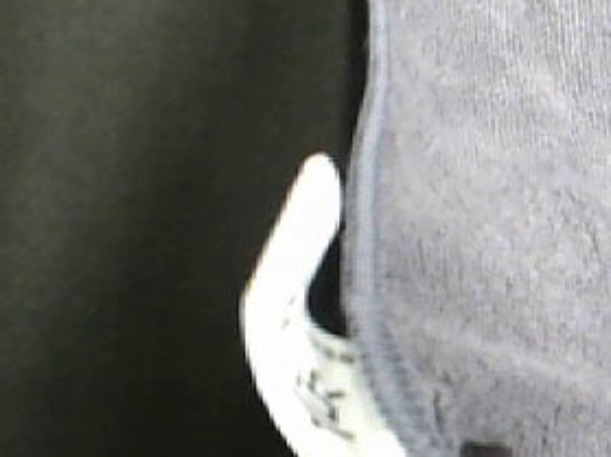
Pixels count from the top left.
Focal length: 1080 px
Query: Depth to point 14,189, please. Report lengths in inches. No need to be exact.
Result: approximately 8 inches
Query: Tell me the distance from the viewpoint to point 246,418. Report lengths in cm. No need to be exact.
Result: approximately 20 centimeters
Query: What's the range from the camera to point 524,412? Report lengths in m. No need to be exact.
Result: approximately 0.19 meters
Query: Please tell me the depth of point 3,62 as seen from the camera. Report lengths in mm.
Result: approximately 212 millimeters
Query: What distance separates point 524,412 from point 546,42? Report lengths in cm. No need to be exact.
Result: approximately 9 centimeters
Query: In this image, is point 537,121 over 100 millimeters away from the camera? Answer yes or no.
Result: yes
